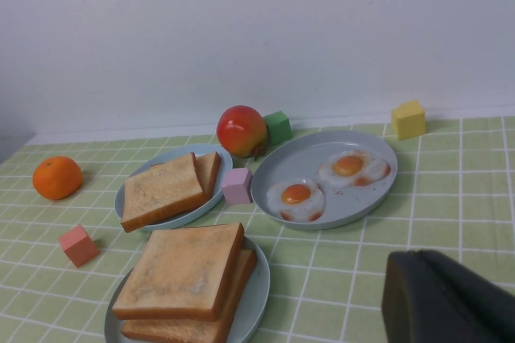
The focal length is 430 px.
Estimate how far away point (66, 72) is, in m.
0.820
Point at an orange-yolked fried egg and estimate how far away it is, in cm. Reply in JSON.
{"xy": [294, 196], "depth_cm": 54.6}
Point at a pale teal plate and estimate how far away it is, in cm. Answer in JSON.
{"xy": [201, 149], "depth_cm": 69.0}
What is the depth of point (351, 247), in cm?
46.7
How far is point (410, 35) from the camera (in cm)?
55.3
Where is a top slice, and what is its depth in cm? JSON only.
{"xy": [178, 282], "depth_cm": 44.3}
